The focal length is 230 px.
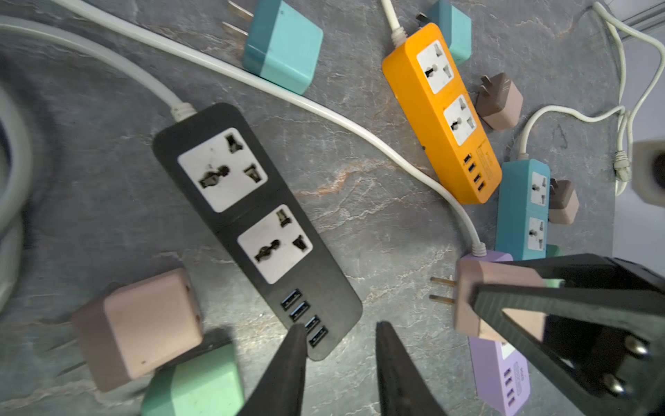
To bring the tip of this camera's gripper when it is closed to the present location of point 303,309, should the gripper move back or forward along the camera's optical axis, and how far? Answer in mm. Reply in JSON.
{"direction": "forward", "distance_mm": 56}

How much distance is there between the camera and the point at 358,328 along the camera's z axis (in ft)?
0.665

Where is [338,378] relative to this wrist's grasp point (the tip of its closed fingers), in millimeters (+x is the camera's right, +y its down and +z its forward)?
(2, 83, 99)

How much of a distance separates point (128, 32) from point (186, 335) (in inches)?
6.43

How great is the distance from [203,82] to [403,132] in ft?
0.553

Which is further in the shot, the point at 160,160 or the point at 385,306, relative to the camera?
the point at 385,306

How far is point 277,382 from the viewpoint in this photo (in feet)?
0.209

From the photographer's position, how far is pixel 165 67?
0.145m

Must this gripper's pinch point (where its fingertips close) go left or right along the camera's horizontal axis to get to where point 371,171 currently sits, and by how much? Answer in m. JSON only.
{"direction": "right", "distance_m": 0.032}

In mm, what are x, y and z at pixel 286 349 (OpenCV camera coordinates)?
(-16, 44, 76)

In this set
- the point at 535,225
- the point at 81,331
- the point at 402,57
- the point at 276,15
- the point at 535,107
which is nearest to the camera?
the point at 81,331

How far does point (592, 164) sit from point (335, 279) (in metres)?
0.534

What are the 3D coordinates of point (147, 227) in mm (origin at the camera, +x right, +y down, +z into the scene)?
(-114, 13, 140)

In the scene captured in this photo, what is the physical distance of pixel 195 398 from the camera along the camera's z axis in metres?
0.127

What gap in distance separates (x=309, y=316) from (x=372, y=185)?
11.3 centimetres

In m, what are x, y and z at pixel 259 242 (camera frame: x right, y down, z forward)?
(-0.045, 0.021, 0.139)

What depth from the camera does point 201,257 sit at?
152mm

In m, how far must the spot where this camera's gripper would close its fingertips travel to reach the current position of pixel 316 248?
0.066

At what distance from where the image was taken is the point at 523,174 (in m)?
0.271

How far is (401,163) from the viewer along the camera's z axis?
21.3cm

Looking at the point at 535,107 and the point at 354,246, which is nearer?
the point at 354,246

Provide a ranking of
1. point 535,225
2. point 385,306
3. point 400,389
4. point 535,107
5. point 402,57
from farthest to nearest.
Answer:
point 535,107 → point 535,225 → point 385,306 → point 402,57 → point 400,389

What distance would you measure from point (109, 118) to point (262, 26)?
4.02 inches

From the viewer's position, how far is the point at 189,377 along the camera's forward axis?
0.426 feet

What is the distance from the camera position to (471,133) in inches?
8.72

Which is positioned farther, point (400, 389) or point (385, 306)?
point (385, 306)
